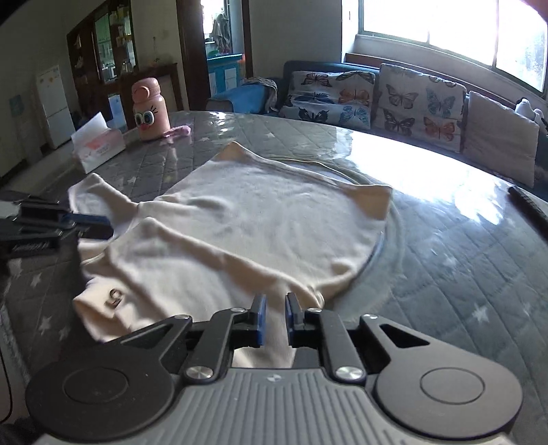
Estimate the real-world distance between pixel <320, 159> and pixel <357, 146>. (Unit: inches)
Approximately 4.0 inches.
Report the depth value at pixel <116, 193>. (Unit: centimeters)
Roughly 34.0 centimeters.
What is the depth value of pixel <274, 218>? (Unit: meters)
0.303 meters, roughly.
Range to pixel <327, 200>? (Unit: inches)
I'd estimate 12.9 inches.
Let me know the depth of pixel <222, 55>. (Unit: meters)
Maybe 3.124 meters.
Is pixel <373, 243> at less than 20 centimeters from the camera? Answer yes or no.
No
